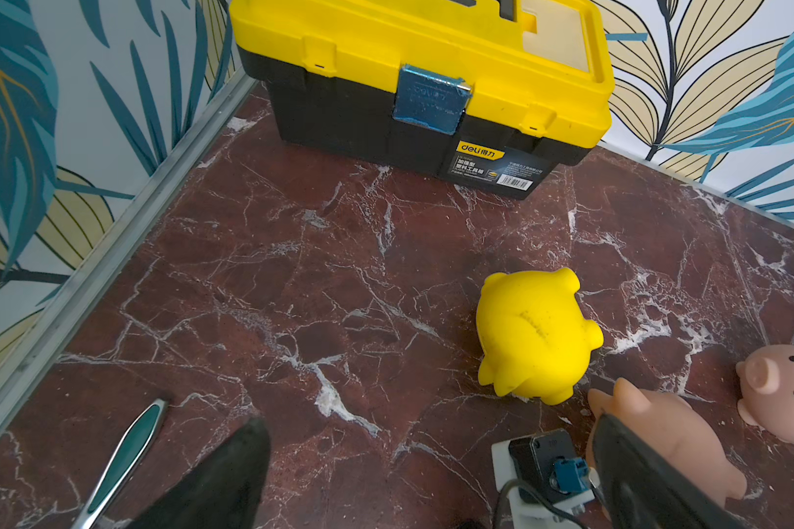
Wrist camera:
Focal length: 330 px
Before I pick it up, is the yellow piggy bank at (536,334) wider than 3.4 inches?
yes
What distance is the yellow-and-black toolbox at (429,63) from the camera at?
28.9 centimetres
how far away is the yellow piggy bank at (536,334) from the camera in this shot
28.4 centimetres
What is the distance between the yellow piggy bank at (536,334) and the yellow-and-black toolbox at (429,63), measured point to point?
24.0 centimetres
